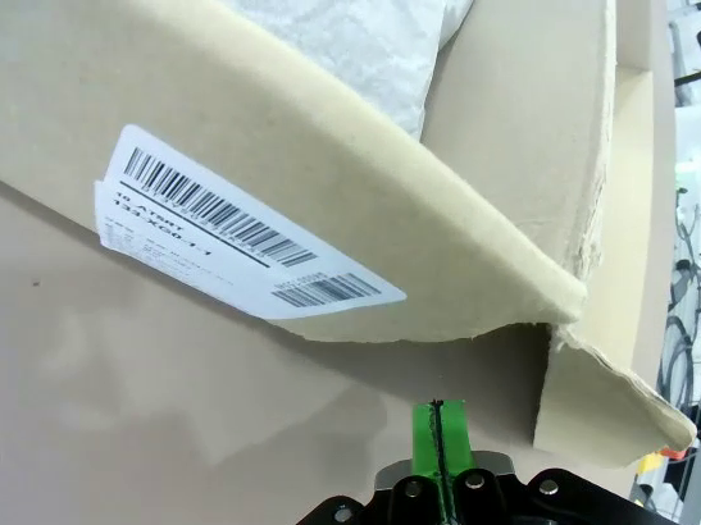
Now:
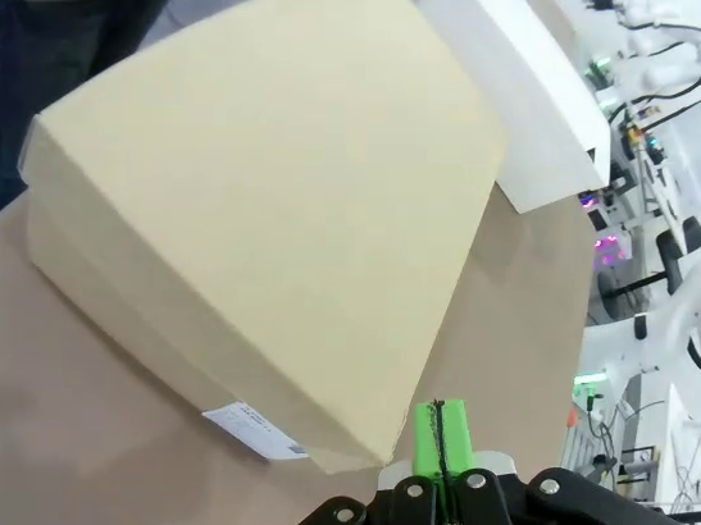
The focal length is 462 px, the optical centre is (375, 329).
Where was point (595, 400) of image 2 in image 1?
[680, 195]
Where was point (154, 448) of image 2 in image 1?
[54, 340]
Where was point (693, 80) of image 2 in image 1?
out of view
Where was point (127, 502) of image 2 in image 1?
[31, 454]
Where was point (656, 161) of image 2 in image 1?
out of view
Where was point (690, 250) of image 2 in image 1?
out of view
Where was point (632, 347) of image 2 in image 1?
out of view
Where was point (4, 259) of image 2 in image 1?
out of view
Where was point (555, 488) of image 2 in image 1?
on the gripper
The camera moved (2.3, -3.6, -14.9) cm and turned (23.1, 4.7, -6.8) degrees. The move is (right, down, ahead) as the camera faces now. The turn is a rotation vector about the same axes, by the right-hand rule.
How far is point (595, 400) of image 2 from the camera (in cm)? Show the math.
Same point in image 1: (680, 195)
Lens distortion: too large to triangulate
Depth by eye ~ 89.3 cm
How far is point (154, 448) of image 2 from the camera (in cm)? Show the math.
Same point in image 1: (54, 340)
Lens distortion: too large to triangulate
Depth by eye ~ 25.1 cm
